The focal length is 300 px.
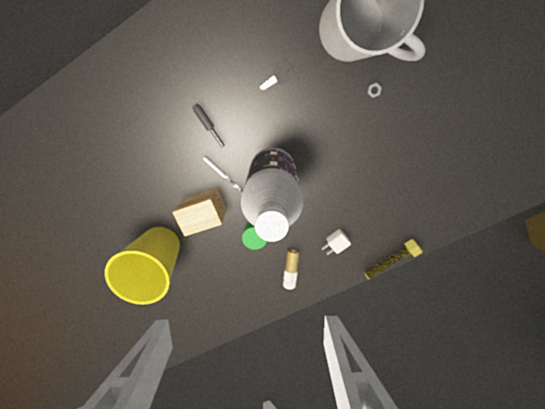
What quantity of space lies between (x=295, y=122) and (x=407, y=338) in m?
1.598

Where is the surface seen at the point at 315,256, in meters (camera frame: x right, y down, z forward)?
(0.072, 0.089, 0.514)

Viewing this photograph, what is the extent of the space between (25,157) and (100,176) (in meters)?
0.112

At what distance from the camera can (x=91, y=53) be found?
0.399 meters

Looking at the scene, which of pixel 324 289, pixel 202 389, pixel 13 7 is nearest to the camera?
pixel 324 289

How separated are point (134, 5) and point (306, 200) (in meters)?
1.037

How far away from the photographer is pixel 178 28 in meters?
0.387

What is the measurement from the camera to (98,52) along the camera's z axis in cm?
39.8

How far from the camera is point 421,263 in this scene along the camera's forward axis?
4.723ft

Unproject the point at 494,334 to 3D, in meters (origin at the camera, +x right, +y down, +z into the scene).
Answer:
(1.167, 0.685, 1.602)

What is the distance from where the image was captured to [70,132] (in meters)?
0.437

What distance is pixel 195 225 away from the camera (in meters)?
0.433

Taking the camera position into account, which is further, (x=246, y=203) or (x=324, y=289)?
(x=324, y=289)

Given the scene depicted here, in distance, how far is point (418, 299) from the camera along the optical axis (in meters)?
1.519

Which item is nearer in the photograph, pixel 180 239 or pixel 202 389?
pixel 180 239

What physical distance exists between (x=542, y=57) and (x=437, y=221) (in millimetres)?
251

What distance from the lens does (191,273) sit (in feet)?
1.731
